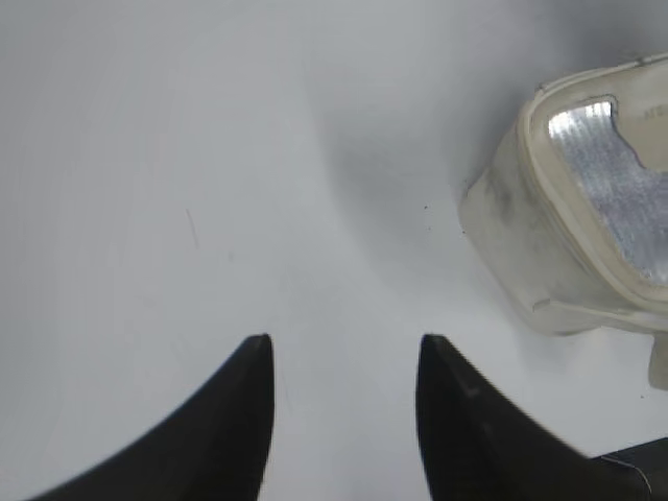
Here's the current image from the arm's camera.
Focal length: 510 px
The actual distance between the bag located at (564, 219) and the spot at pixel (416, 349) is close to 0.16m.
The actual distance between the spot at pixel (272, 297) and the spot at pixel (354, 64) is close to 0.22m.
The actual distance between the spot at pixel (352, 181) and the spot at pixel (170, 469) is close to 0.37m.
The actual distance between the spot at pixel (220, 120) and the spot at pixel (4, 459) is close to 0.30m.
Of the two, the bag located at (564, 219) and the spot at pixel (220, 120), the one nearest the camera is the bag located at (564, 219).
